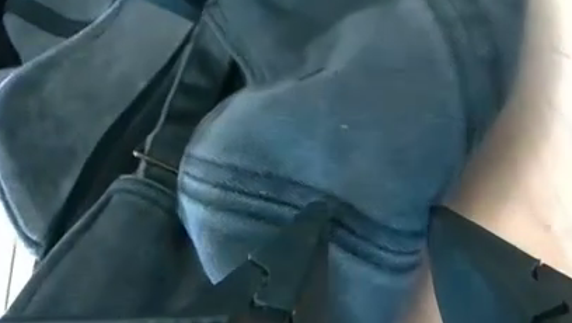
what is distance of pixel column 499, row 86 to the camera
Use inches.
4.4

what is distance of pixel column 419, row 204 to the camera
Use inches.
4.4

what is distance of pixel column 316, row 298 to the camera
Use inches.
3.3

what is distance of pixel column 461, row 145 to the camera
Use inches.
4.4

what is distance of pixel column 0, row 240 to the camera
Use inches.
11.3

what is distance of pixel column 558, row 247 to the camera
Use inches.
3.8

